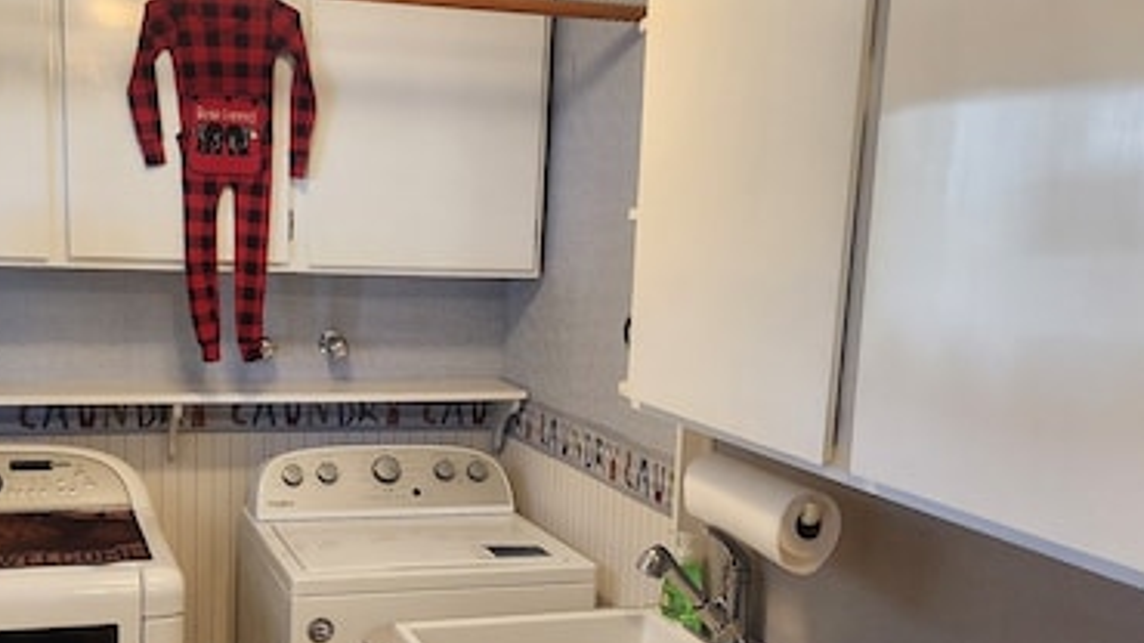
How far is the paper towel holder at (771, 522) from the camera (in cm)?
171.7
